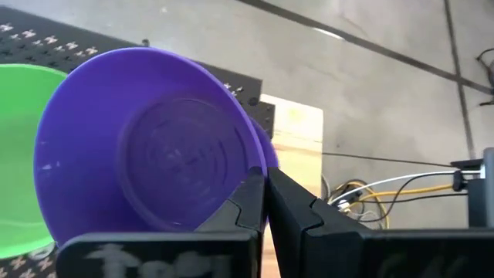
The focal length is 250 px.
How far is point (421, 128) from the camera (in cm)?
186.1
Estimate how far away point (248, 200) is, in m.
0.074
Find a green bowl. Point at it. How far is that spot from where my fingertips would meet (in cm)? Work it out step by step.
Where the fingertips would meet: pixel (269, 180), depth ≈ 10.9 cm
Green bowl: pixel (29, 82), depth ≈ 17.5 cm
Forward = object depth - fingertip depth = 17.5 - 10.9 = 6.6 cm
Right of the fingertips ≈ -16.2 cm
Down from the fingertips ≈ -5.8 cm
Straight-line distance = sqrt(forward^2 + right^2 + down^2) = sqrt(6.6^2 + (-16.2)^2 + (-5.8)^2) = 18.4 cm
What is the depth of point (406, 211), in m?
1.607
